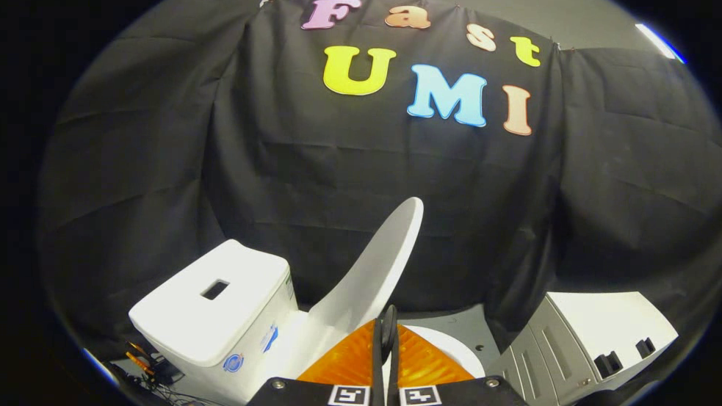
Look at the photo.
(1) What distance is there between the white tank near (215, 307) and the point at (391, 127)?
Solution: approx. 98.2 centimetres
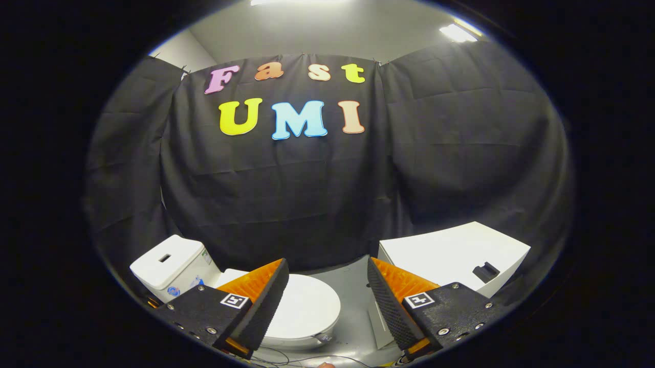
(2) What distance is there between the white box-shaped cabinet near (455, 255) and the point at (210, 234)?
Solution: approx. 141.5 centimetres
